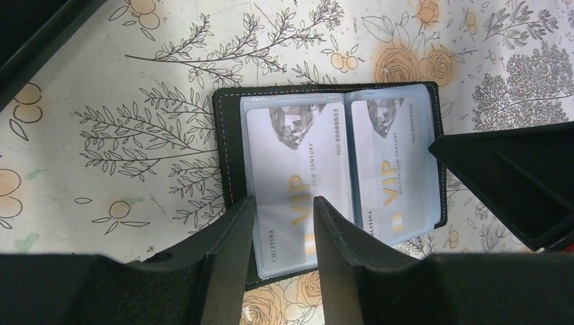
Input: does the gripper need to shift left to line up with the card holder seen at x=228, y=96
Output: Yes.
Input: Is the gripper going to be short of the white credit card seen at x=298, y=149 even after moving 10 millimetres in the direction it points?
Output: Yes.
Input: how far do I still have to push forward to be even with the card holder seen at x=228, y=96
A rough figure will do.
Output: 4 centimetres forward.
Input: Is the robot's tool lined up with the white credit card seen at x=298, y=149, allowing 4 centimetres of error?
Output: Yes.
